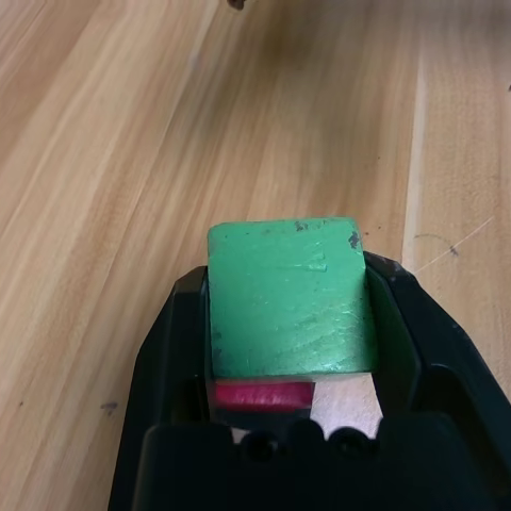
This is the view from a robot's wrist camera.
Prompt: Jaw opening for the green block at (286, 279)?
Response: 3.9 centimeters.

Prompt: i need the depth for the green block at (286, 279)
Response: 10.7 centimeters.

